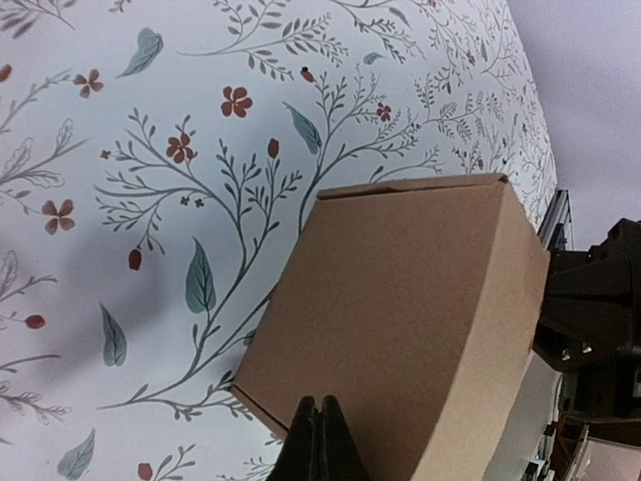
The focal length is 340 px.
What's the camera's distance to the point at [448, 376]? In camera coordinates, the point at [448, 376] has a depth of 3.2 inches.
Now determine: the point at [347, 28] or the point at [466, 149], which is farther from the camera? Seen from the camera, of the point at [347, 28] and the point at [466, 149] the further one is the point at [466, 149].
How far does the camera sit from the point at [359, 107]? Along the camera's viewing axis, the point at [359, 107] is 7.8 inches out.
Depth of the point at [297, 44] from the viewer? From the viewpoint of this photo, the point at [297, 44] is 6.7 inches away.
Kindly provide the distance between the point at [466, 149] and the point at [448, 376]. The vector from the point at [466, 149] to the point at [448, 376] has a length of 9.8 inches.
